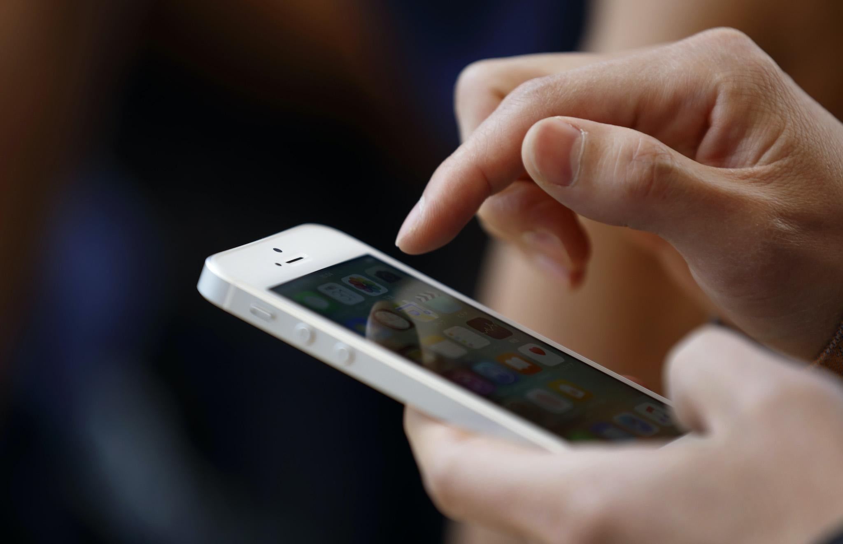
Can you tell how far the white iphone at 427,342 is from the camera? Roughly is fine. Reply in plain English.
I'd say 8 in.
